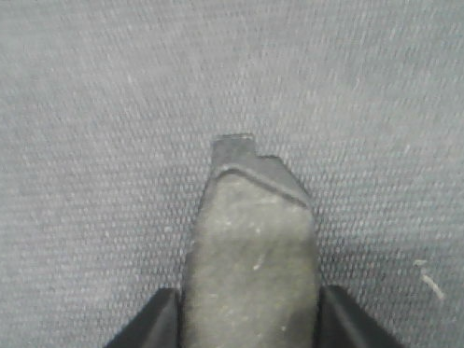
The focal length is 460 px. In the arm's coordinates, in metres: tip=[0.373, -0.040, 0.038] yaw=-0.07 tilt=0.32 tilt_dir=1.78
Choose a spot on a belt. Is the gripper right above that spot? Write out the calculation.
Belt: at (254, 289)
Going straight down, the gripper lands at: (251, 317)
Gap right in the picture: about 0.000 m
Gap up in the picture: about 0.008 m
Picture right, in the arm's axes = (cos(yaw), sin(yaw)) = (cos(-0.07), sin(-0.07)) = (0.998, -0.070)
Picture up, in the arm's axes = (-sin(yaw), cos(yaw)) = (0.070, 0.998)
Move = gap right * picture right + gap up * picture up = 0.000 * (0.998, -0.070) + 0.008 * (0.070, 0.998) = (0.001, 0.008) m
New position = tip + move = (0.373, -0.040) + (0.001, 0.008) = (0.374, -0.032) m
Distance to move = sqrt(0.001^2 + 0.008^2) = 0.008 m
Lined up (within 0.02 m)? 0.008 < 0.02, so yes
